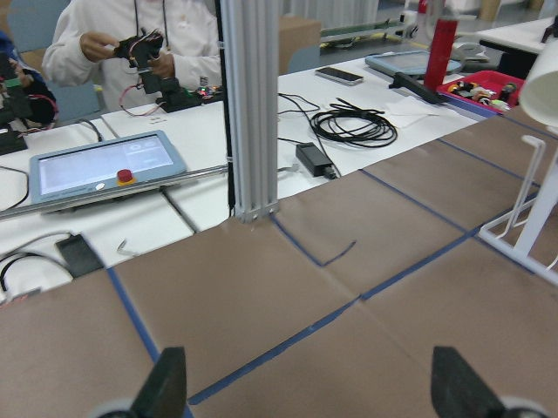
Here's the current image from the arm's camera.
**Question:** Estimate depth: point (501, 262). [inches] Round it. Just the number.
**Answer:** 23

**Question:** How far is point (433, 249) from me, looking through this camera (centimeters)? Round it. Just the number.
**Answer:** 61

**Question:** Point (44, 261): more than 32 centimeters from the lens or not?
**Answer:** yes

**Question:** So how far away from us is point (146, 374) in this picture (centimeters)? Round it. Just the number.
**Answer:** 44

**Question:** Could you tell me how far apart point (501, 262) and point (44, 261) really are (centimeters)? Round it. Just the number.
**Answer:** 70

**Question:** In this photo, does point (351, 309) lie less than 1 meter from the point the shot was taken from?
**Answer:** yes

